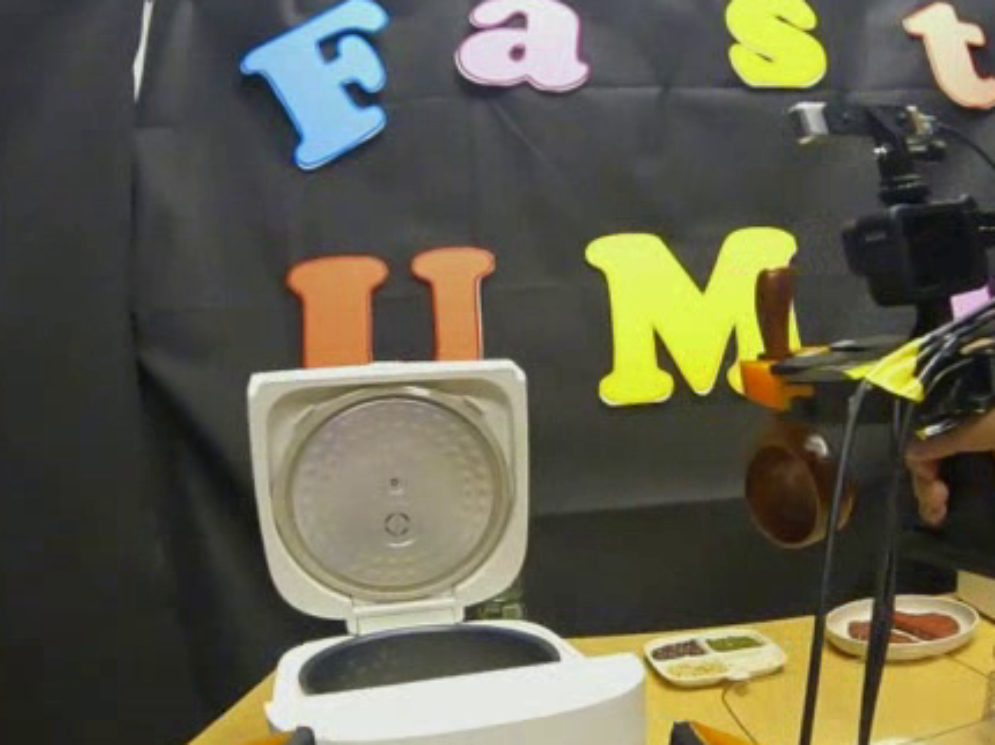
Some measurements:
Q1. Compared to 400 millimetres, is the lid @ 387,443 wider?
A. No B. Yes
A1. A.

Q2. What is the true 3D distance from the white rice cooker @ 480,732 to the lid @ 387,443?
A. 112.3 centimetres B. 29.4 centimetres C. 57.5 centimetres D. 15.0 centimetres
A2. B.

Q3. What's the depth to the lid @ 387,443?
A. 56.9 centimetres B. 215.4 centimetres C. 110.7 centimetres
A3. A.

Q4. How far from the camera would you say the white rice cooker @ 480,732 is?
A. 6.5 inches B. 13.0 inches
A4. B.

